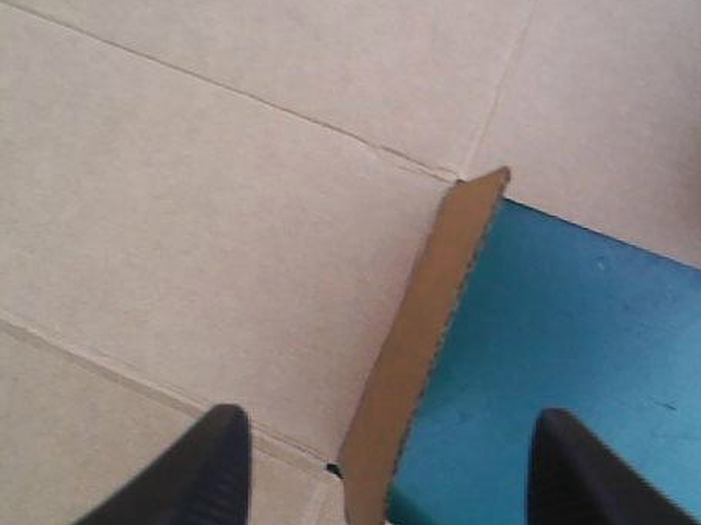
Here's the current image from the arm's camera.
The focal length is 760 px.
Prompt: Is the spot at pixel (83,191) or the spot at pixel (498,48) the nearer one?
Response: the spot at pixel (498,48)

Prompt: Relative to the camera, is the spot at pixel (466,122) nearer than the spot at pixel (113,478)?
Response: yes

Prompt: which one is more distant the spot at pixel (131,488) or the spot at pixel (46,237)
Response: the spot at pixel (46,237)

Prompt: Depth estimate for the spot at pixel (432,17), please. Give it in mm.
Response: 235 mm

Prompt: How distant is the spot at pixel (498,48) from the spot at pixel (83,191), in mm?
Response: 147 mm

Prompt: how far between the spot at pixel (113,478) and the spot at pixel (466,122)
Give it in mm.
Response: 172 mm

